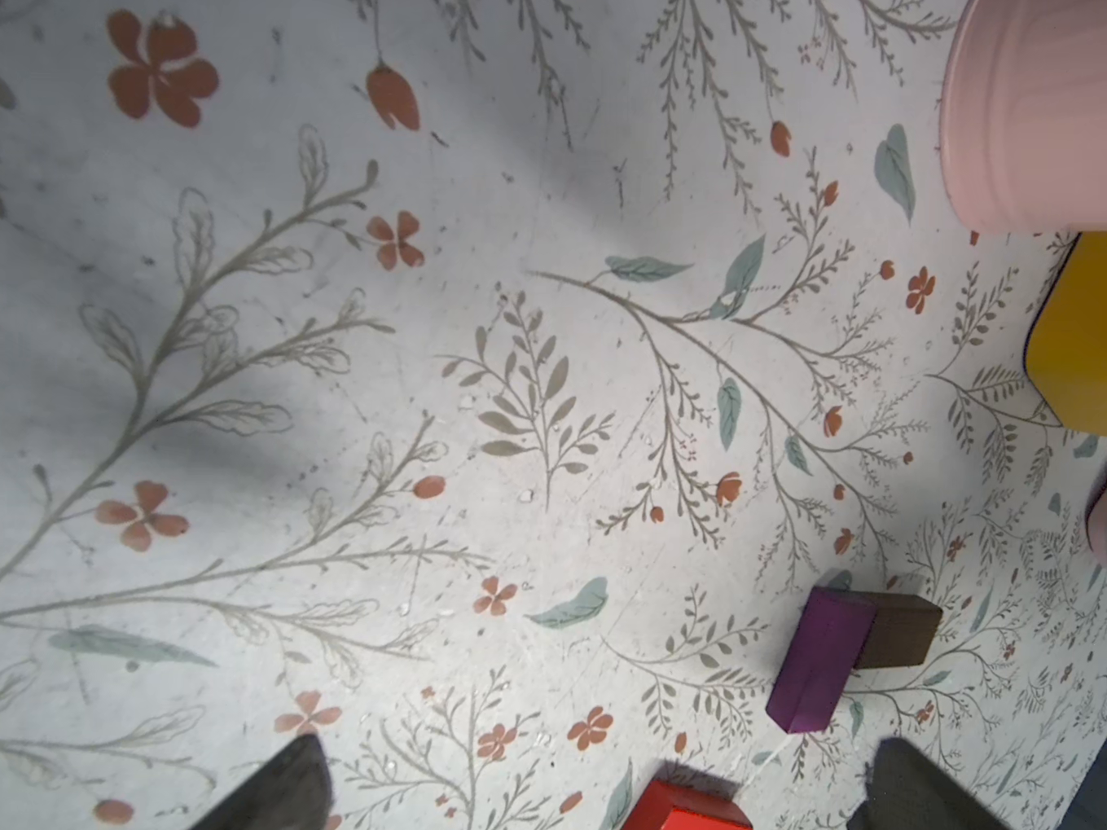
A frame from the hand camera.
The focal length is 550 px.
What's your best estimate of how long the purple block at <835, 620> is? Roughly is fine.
The length of the purple block at <835, 620> is about 6 centimetres.

